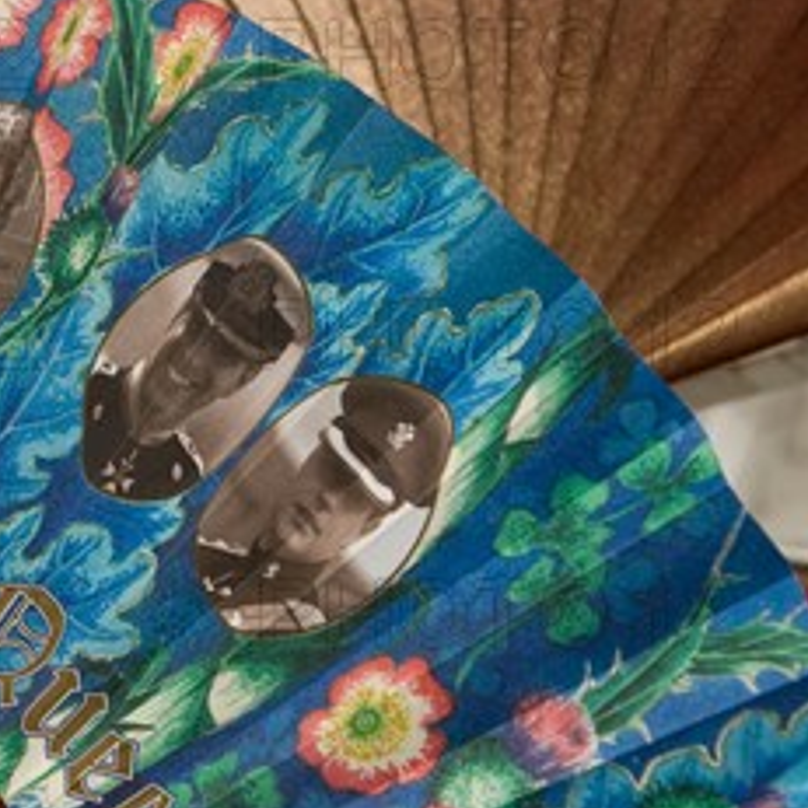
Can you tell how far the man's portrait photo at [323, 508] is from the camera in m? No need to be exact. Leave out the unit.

0.64

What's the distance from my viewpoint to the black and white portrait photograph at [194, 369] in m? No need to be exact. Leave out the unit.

0.66

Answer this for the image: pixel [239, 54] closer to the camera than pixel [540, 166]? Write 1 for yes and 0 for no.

1

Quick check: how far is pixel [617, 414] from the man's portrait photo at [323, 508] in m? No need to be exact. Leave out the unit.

0.05

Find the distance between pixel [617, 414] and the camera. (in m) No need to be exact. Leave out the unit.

0.62

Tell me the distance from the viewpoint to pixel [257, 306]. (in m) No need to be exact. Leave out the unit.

0.66

